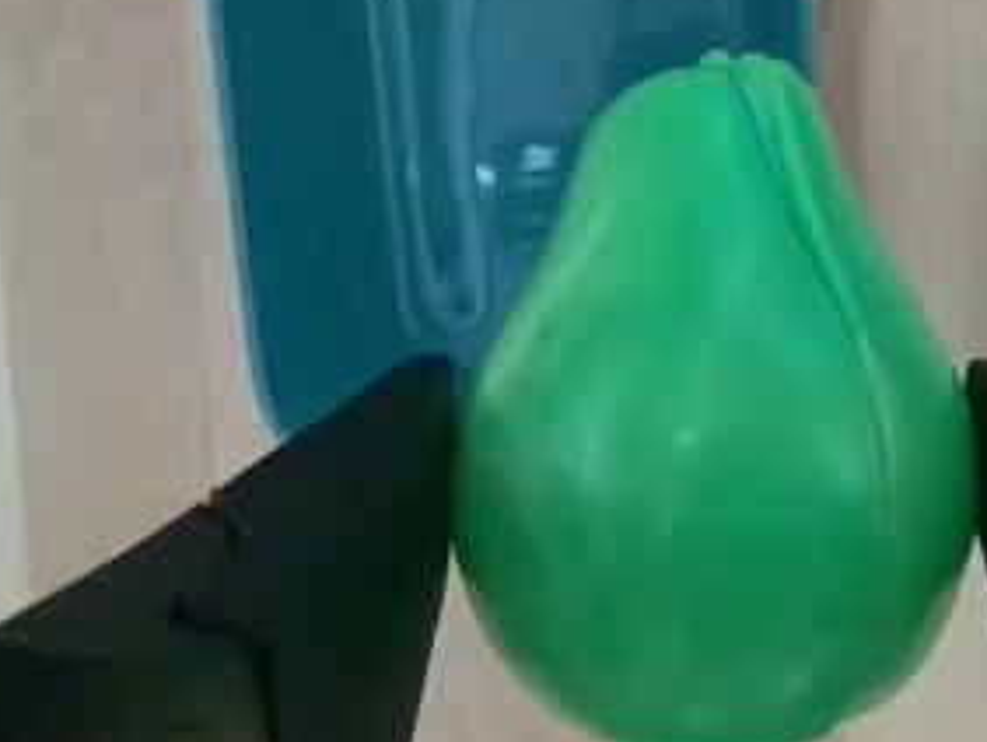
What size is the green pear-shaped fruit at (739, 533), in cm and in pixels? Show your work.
Physical size ≈ 5.1 cm
Edges: (565, 198), (838, 723)
Size in the image = √((838 - 565)² + (723 - 198)²) = 592 px
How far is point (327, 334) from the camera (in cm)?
21.3
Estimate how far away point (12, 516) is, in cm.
26.2
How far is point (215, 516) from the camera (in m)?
0.074
